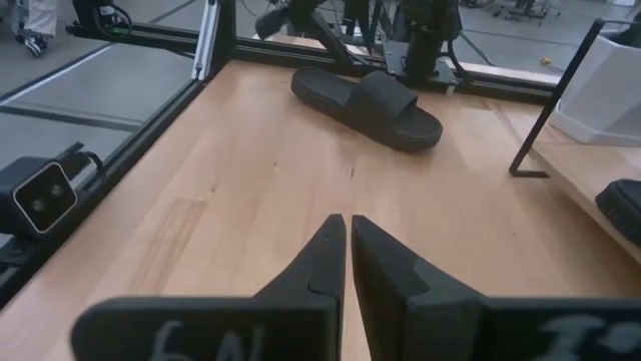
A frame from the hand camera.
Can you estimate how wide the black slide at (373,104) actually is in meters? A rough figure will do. about 0.09 m
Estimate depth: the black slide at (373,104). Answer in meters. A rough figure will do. about 0.42 m
